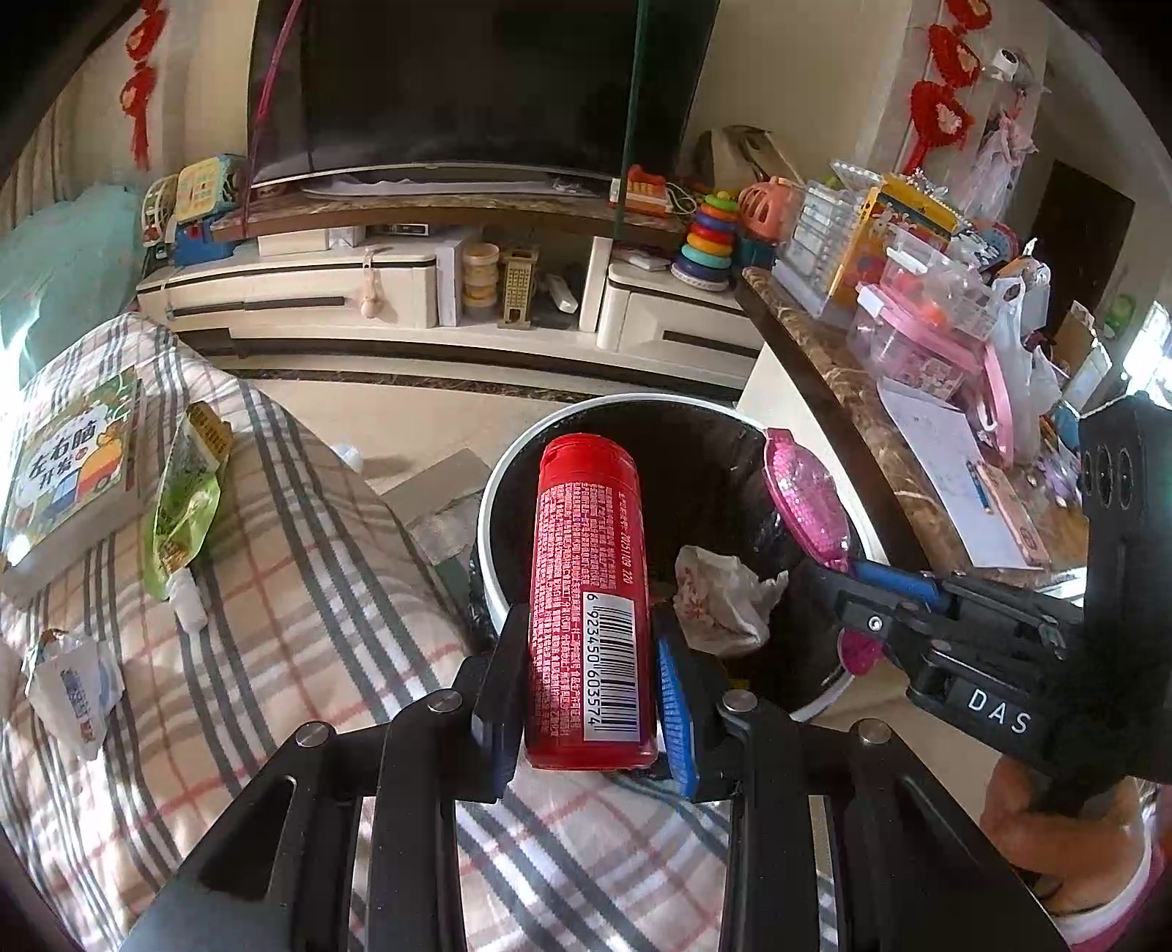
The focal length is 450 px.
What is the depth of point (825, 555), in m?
0.155
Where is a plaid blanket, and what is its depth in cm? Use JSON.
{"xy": [327, 622], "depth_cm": 16.5}
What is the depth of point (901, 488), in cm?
36.9
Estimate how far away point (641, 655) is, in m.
0.097
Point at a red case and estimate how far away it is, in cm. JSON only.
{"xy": [592, 705], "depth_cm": 8.6}
